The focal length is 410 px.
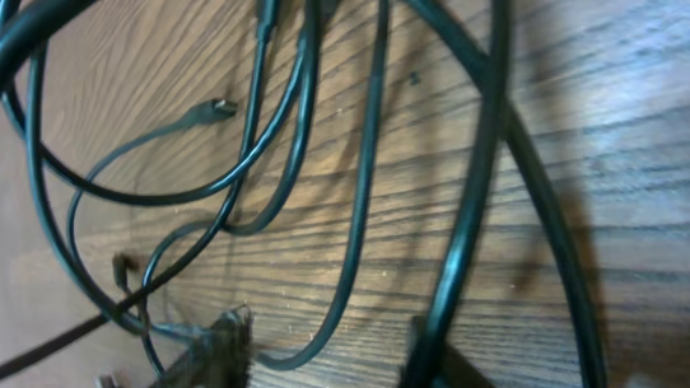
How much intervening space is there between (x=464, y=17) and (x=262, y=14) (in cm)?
7.8

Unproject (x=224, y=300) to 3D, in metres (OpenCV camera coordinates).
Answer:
(-0.060, 0.053, 0.206)

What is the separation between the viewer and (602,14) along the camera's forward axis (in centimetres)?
8.9

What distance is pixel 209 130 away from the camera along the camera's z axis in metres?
0.200

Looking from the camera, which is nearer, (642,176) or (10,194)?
(642,176)

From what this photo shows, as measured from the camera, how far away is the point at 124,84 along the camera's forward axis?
268 mm

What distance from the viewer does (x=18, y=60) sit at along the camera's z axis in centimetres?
7.2

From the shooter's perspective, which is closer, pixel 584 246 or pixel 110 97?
pixel 584 246

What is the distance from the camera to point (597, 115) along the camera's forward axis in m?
0.092

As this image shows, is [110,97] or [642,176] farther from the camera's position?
[110,97]

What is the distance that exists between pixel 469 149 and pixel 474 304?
43 mm

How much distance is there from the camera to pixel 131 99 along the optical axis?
26.0cm

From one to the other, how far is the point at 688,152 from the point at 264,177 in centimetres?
13.7

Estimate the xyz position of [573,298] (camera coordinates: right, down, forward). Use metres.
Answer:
(0.052, 0.024, 0.097)

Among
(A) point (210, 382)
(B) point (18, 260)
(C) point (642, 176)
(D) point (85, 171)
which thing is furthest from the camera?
(B) point (18, 260)

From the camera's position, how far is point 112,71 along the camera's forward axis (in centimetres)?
27.8

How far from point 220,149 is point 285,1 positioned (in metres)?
0.075

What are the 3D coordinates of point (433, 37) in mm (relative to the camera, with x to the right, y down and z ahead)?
(25, -44, 116)

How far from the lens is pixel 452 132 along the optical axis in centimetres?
11.5

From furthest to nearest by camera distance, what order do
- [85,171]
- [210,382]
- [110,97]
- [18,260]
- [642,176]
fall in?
1. [18,260]
2. [85,171]
3. [110,97]
4. [642,176]
5. [210,382]

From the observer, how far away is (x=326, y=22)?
0.141 meters

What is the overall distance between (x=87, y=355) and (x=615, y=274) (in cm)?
44.4

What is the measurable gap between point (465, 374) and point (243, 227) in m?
0.130
